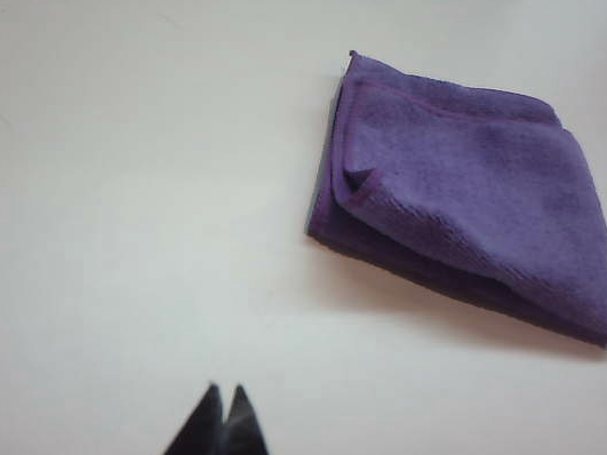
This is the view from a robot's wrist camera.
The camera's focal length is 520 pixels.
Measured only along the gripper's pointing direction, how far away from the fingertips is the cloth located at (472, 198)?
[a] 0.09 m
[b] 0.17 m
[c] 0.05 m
b
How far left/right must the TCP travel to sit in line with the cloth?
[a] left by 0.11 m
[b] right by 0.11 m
b
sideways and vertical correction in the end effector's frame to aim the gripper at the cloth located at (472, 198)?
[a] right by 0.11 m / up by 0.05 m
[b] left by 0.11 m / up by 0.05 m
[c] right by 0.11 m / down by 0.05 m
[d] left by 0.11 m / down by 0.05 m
c
